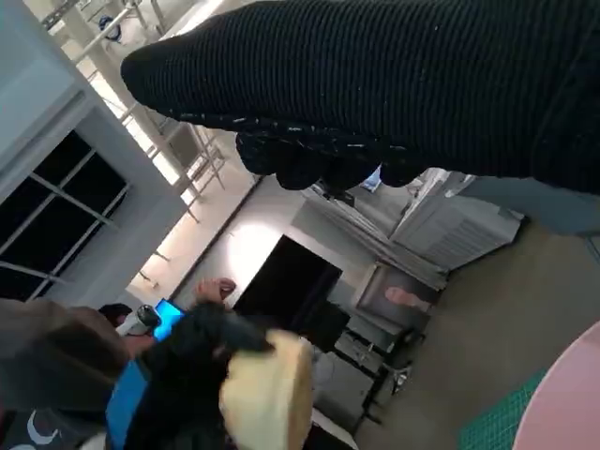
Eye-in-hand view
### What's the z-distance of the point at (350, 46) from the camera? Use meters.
0.067 meters.

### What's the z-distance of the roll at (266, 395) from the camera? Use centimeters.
17.7 centimeters.

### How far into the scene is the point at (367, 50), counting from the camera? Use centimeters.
6.7 centimeters.

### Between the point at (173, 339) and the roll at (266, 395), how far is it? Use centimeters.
5.8 centimeters.

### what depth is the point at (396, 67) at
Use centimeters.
6.5 centimeters.

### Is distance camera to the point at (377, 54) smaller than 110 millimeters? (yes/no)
Yes.

